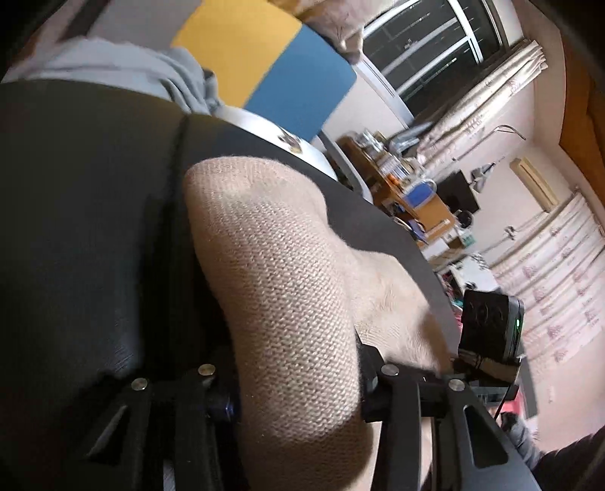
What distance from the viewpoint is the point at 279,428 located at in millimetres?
66

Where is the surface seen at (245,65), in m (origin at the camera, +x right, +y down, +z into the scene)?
(-0.185, -0.705, 0.594)

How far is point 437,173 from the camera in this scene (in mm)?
1545

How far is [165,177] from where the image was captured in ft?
0.620

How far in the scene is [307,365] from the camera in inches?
2.98

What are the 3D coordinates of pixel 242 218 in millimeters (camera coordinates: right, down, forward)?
(-25, -20, 102)

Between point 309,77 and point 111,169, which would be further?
point 309,77

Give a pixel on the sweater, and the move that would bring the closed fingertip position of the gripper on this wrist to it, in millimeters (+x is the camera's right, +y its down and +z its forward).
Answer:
(287, 287), offset (-4, -25, -42)

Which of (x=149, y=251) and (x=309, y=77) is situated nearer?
(x=149, y=251)

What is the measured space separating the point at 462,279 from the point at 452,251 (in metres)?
0.375

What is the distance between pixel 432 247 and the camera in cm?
208.7

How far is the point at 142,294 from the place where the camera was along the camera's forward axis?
0.409 feet

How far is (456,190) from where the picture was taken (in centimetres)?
202.5

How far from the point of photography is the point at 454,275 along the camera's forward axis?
2.335 meters

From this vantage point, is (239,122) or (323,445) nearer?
(323,445)

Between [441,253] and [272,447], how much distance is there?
8.673ft

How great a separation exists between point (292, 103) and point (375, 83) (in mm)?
702

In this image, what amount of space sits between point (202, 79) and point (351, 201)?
1.961 ft
